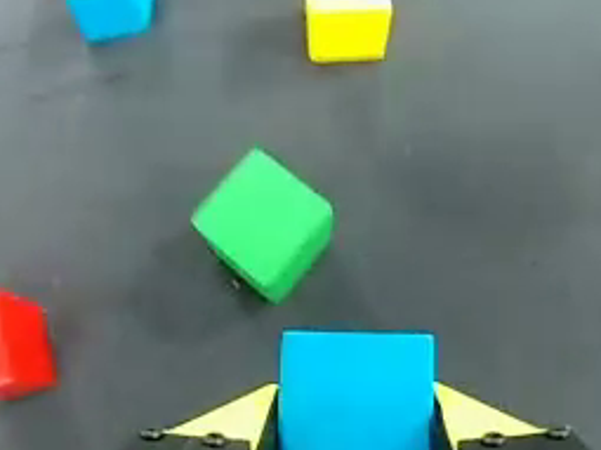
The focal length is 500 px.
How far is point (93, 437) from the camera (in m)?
0.140
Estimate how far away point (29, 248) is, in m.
0.161
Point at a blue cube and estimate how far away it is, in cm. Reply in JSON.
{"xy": [354, 387], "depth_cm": 9.3}
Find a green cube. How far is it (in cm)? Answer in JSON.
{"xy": [265, 222], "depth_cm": 14.0}
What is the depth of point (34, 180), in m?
0.170
